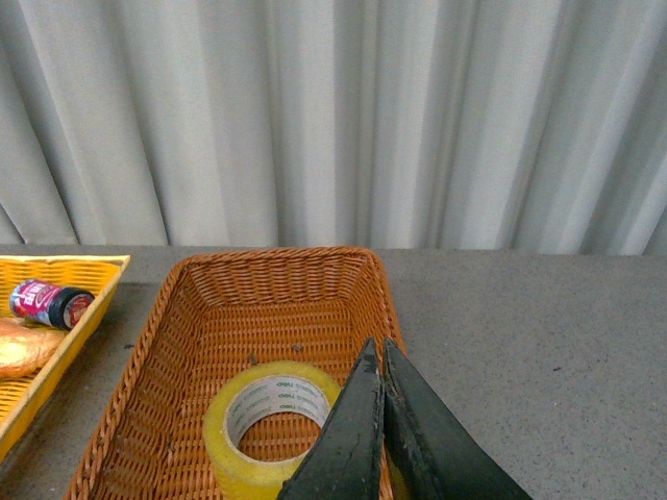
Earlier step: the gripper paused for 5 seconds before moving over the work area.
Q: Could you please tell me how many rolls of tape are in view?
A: One
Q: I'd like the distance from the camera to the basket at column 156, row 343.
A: 38.9 centimeters
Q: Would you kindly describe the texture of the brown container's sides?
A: The sides have a woven, wicker-like texture.
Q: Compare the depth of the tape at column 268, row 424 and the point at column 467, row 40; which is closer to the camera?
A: the tape at column 268, row 424
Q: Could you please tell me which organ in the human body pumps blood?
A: The heart
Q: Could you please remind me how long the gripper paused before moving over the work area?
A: 5 seconds
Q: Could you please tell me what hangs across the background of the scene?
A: A pale grey curtain
